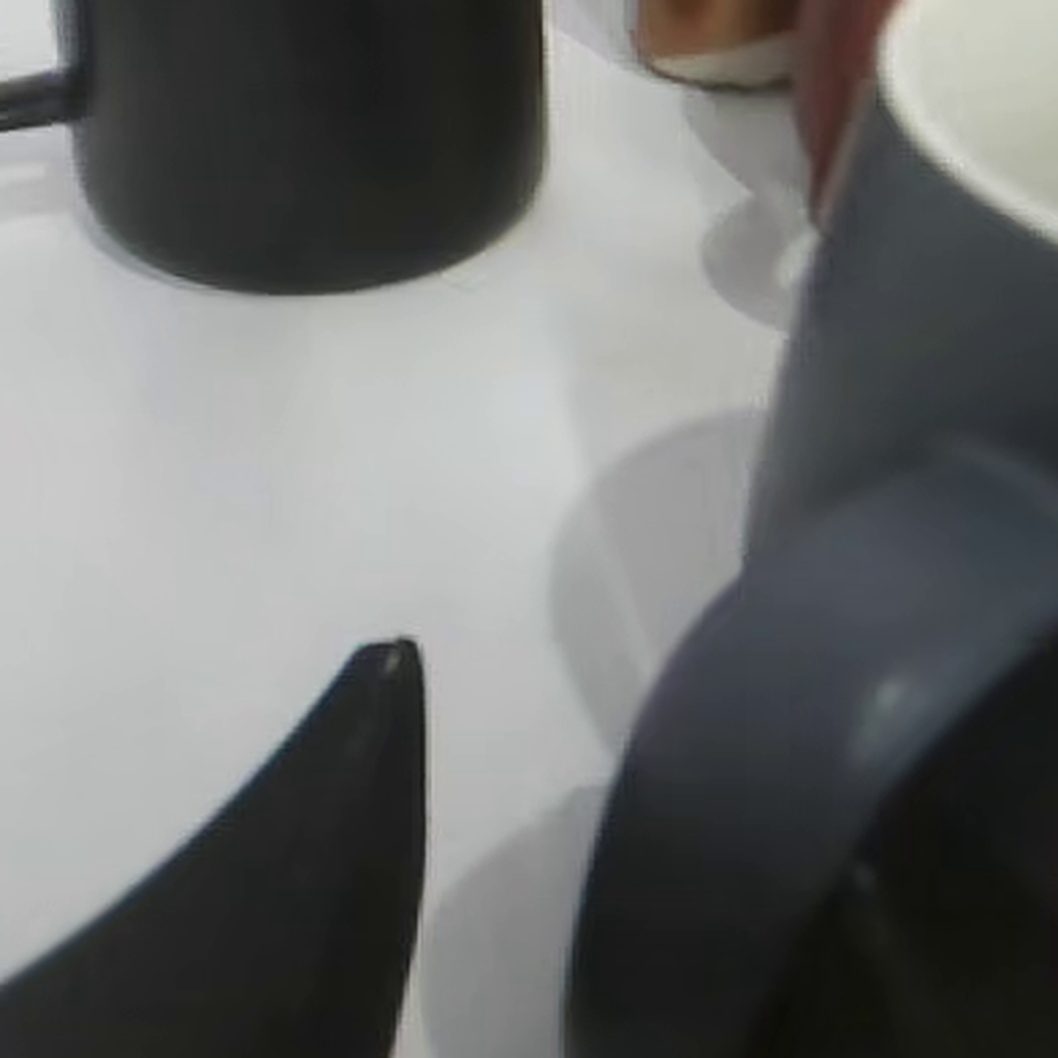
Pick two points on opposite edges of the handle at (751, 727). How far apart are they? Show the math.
Actual size ≈ 1.6 cm
Opposite edges: (671, 663), (872, 824)
Size in pixels = √((872 − 671)² + (824 − 663)²) = 258 px
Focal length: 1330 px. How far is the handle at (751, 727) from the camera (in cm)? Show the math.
Distance = focal length × actual size / size in pixels = 1330 × 1.6 / 258 = 8.2 cm
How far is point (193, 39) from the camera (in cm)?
21.2
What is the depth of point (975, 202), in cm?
9.4
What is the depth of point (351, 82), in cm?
21.7
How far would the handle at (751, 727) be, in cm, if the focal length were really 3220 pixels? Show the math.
Distance = focal length × actual size / size in pixels = 3220 × 1.6 / 258 = 20.0 cm
